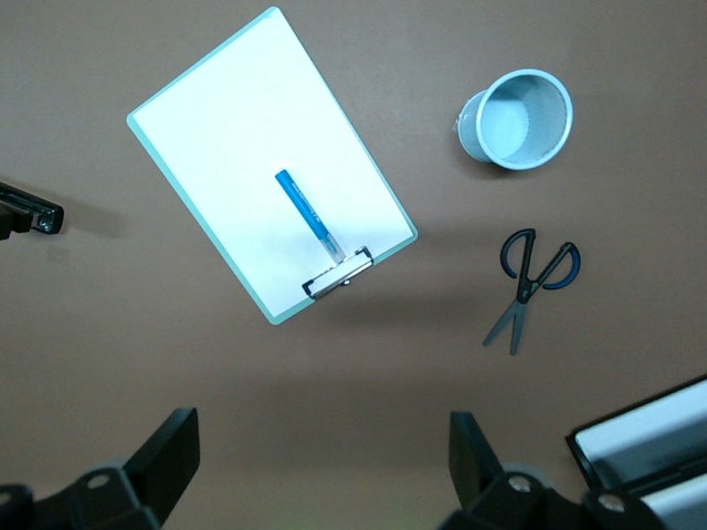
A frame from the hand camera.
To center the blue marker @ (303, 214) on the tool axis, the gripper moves 1.9 in left and 3.2 in up.
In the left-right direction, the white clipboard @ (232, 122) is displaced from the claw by 5.2 in left.
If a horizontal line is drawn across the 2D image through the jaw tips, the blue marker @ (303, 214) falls above it.
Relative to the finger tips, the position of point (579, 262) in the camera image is higher.
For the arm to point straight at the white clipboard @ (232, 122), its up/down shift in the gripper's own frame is 7.5 in up.
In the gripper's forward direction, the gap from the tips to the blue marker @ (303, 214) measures 14.1 in.
